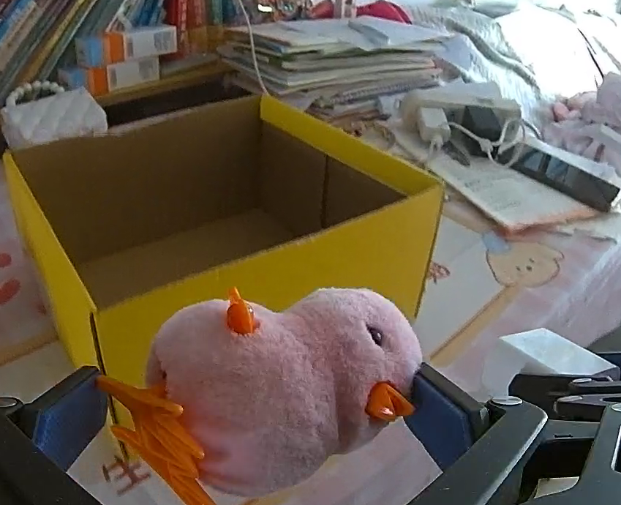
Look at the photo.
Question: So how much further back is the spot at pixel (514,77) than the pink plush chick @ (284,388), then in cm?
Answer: Roughly 135.3 cm.

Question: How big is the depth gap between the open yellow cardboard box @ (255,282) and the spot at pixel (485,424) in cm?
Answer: Roughly 17.8 cm.

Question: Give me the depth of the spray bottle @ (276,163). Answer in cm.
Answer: Not in view.

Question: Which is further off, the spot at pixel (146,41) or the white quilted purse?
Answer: The spot at pixel (146,41).

